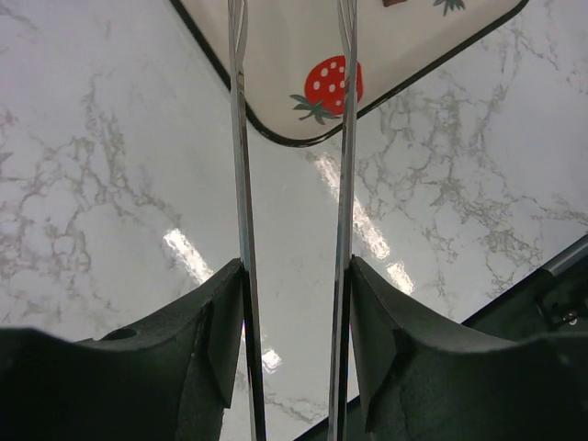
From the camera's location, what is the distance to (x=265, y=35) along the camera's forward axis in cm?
27.8

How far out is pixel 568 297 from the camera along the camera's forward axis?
33.7cm

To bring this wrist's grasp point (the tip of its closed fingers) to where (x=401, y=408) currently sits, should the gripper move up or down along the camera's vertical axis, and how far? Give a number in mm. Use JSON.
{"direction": "down", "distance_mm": 19}

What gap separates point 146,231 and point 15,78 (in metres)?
0.146

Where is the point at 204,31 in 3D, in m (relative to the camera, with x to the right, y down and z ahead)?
(-0.072, -0.144, 0.271)

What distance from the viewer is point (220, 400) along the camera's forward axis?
0.101 m

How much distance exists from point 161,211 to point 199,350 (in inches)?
9.02

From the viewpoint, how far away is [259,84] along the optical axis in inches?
11.09

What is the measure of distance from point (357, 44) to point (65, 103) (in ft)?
0.757

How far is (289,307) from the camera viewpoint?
313 millimetres

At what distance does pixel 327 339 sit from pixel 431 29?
0.277 m

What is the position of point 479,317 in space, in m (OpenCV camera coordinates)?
(0.169, 0.090, 0.336)

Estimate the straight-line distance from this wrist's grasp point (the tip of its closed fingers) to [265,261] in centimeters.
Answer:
15.9

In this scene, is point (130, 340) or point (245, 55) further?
point (245, 55)

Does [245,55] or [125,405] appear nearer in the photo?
[125,405]

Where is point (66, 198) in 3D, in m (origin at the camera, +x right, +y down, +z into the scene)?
(-0.182, -0.018, 0.279)

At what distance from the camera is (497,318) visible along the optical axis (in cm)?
33.6

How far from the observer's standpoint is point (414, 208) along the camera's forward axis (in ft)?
1.033

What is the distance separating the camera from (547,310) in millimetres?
337

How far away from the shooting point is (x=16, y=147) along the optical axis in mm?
270

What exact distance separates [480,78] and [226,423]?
0.376m

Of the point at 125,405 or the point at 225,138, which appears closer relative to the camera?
the point at 125,405

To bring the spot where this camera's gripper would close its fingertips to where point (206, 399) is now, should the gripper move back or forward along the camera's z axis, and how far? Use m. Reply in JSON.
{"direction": "back", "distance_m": 0.062}

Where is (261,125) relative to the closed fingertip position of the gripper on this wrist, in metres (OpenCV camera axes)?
(-0.027, -0.092, 0.123)

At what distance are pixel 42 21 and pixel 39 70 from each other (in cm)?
3.5
